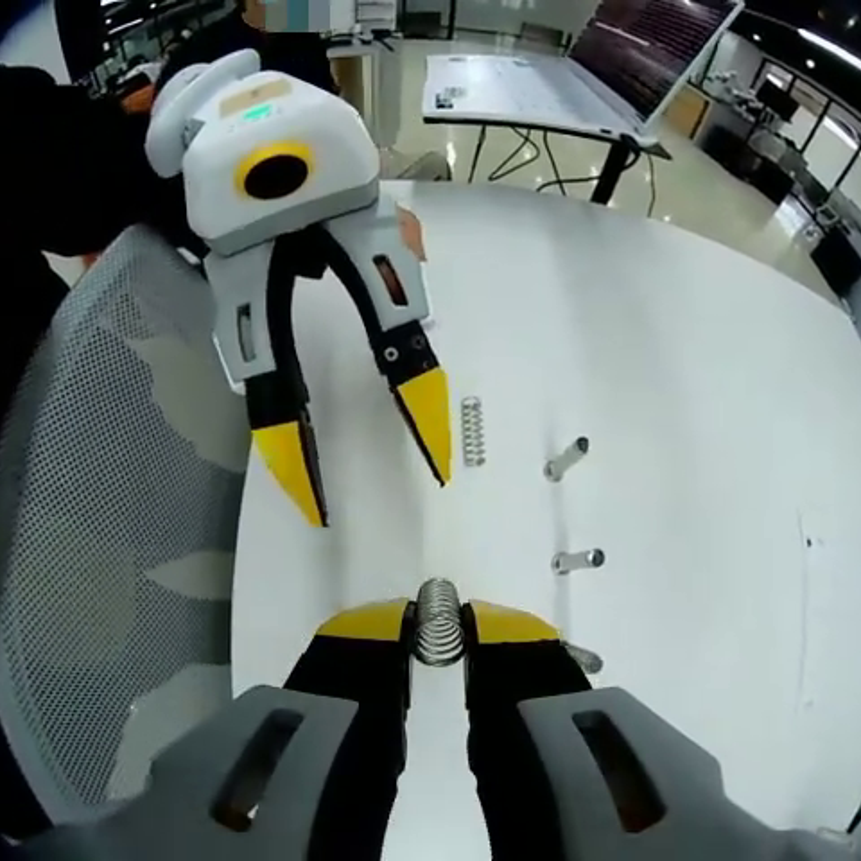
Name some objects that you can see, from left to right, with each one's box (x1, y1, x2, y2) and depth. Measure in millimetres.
1. metal cylinder: [544, 436, 590, 483]; 268 mm
2. metal cylinder: [552, 549, 606, 574]; 243 mm

